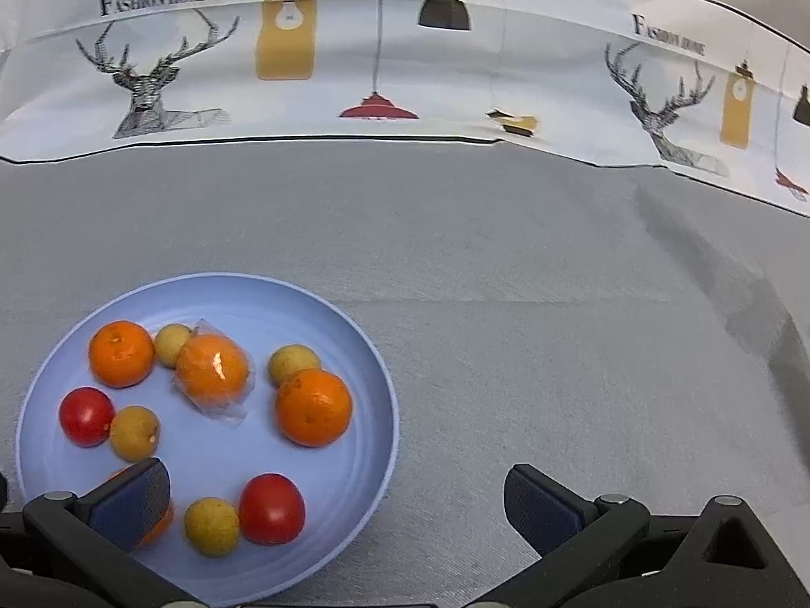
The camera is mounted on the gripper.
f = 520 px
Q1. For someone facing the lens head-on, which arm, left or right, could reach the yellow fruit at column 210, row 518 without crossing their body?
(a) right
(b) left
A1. a

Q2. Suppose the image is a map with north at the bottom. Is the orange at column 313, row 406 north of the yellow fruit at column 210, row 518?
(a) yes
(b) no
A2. b

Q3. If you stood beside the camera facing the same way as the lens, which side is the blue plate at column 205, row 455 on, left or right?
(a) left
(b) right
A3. a

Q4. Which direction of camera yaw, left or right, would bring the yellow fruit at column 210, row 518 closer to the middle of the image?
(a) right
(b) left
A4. b

